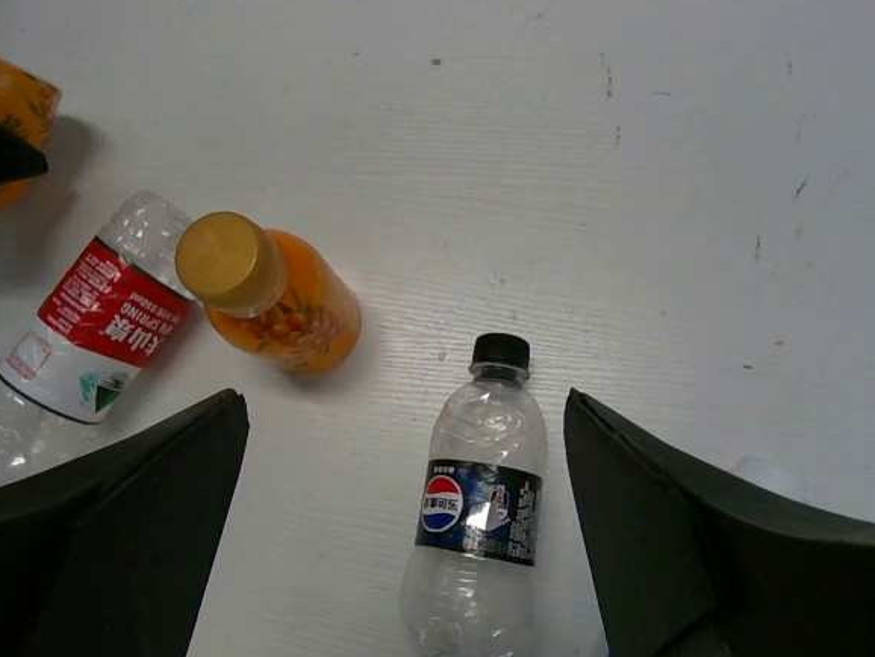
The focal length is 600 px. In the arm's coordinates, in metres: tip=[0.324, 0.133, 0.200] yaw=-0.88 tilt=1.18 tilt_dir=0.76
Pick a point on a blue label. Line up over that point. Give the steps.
Blue label: pixel (480, 509)
Where the gripper would land: (459, 456)
Gap right in the image ≈ 0.010 m
Gap up in the image ≈ -0.024 m
Image right, in the arm's axes = (cos(yaw), sin(yaw)) = (cos(-0.88), sin(-0.88)) = (0.637, -0.771)
Image up, in the arm's axes = (-sin(yaw), cos(yaw)) = (0.771, 0.637)
Move = gap right * image right + gap up * image up = 0.010 * (0.637, -0.771) + (-0.024) * (0.771, 0.637) = (-0.012, -0.023) m
Goal = tip + move = (0.324, 0.133) + (-0.012, -0.023) = (0.312, 0.110) m
Distance to move = sqrt((-0.012)^2 + (-0.023)^2) = 0.026 m
Already lined up (within 0.02 m)? 0.026 >= 0.02, so no
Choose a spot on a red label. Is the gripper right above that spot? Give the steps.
Red label: pixel (106, 308)
Where the gripper would land: (459, 456)
Gap right in the image ≈ -0.188 m
Gap up in the image ≈ 0.077 m
Image right, in the arm's axes = (cos(yaw), sin(yaw)) = (cos(-0.88), sin(-0.88)) = (0.637, -0.771)
Image up, in the arm's axes = (-sin(yaw), cos(yaw)) = (0.771, 0.637)
Move = gap right * image right + gap up * image up = -0.188 * (0.637, -0.771) + 0.077 * (0.771, 0.637) = (-0.060, 0.194) m
Goal = tip + move = (0.324, 0.133) + (-0.060, 0.194) = (0.264, 0.327) m
Distance to move = sqrt((-0.060)^2 + 0.194^2) = 0.203 m
Lined up (within 0.02 m)? 0.203 >= 0.02, so no
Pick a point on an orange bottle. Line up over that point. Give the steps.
Orange bottle: pixel (271, 297)
Where the gripper would land: (459, 456)
Gap right in the image ≈ -0.078 m
Gap up in the image ≈ 0.064 m
Image right, in the arm's axes = (cos(yaw), sin(yaw)) = (cos(-0.88), sin(-0.88)) = (0.637, -0.771)
Image up, in the arm's axes = (-sin(yaw), cos(yaw)) = (0.771, 0.637)
Move = gap right * image right + gap up * image up = -0.078 * (0.637, -0.771) + 0.064 * (0.771, 0.637) = (0.000, 0.101) m
Goal = tip + move = (0.324, 0.133) + (0.000, 0.101) = (0.324, 0.234) m
Distance to move = sqrt(0.000^2 + 0.101^2) = 0.101 m
Already lined up (within 0.02 m)? 0.101 >= 0.02, so no
